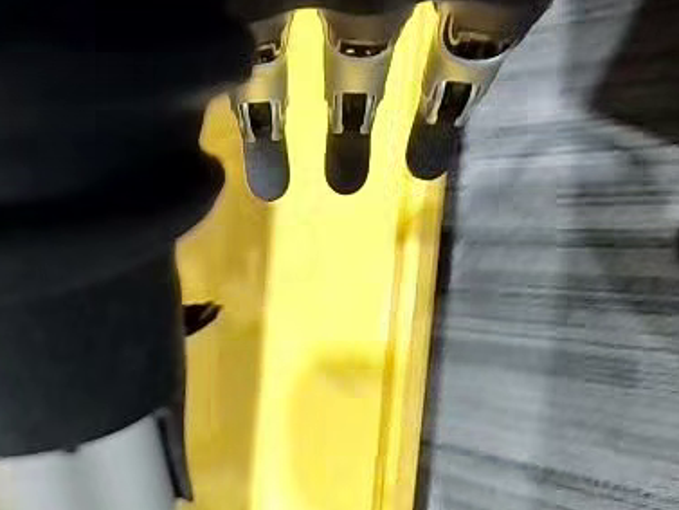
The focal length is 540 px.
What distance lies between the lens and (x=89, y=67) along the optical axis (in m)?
0.047

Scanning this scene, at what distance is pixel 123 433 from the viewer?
68mm

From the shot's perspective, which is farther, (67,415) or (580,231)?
(580,231)

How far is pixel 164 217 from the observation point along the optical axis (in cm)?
5.9

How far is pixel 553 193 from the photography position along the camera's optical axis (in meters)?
0.580

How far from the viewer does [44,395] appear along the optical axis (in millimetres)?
60

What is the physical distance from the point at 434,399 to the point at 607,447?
0.587 ft

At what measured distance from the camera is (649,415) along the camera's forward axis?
53.6 cm

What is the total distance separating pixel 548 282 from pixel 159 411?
56.3 centimetres

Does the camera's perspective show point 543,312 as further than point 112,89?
Yes

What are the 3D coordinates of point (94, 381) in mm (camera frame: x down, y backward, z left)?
(15, -62, 29)

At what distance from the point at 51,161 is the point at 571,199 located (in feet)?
1.923

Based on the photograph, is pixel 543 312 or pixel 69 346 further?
pixel 543 312

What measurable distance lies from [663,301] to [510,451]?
0.711ft

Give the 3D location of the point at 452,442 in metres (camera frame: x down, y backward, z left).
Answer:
(0.214, -0.625, -0.130)

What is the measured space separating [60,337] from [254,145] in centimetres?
10.2

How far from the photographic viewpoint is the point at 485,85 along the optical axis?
130mm

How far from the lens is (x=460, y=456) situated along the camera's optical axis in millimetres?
621

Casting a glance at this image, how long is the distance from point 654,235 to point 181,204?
1.873 ft

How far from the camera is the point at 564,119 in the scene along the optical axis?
578 mm

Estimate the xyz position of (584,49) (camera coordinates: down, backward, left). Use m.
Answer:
(-0.207, -0.572, -0.247)
